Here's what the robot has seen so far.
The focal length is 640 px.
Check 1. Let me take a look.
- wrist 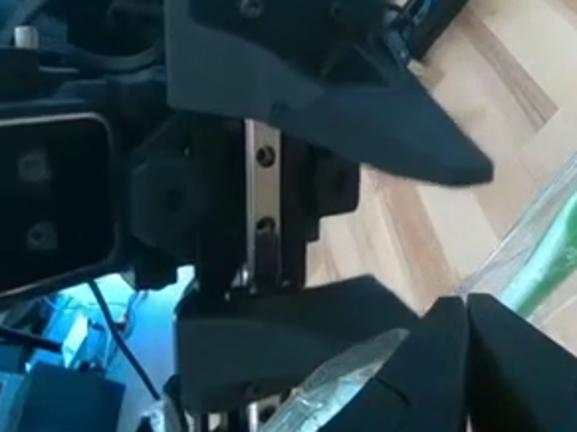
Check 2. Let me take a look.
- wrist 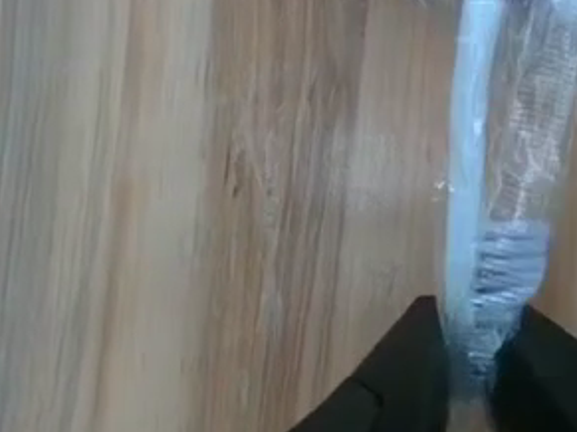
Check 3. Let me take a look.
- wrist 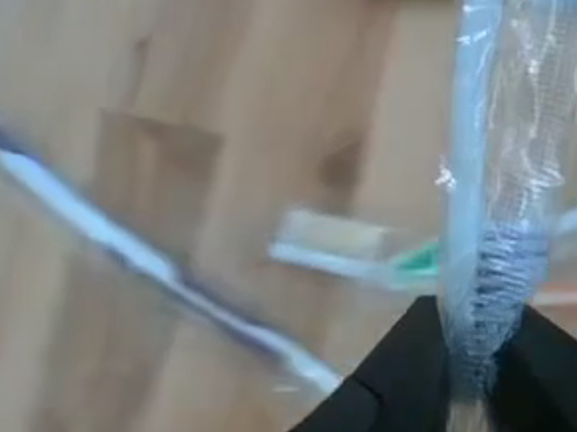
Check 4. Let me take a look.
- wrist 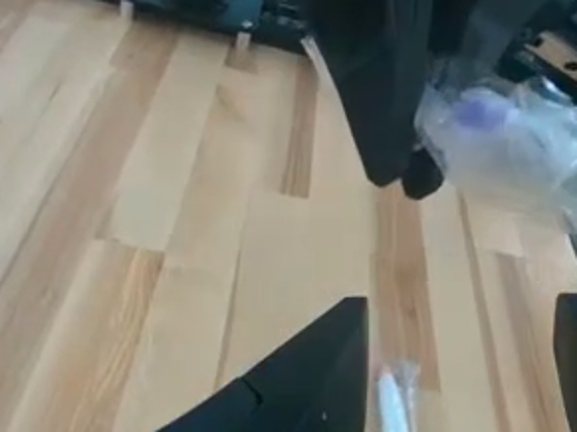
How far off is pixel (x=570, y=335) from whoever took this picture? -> 9.2 cm.
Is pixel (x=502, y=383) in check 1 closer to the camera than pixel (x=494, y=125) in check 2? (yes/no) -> Yes.
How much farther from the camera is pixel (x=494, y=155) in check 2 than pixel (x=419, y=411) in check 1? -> 3.9 cm.
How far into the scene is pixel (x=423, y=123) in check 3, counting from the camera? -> 19.7 cm.
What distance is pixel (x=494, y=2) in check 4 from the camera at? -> 18.0 cm.
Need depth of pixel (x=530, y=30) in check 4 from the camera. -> 18.7 cm.
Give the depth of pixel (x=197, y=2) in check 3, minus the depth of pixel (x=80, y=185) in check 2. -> 6.9 cm.
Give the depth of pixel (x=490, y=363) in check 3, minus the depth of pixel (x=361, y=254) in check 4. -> -37.0 cm.
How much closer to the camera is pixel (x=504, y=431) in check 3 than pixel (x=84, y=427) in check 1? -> 353.9 cm.
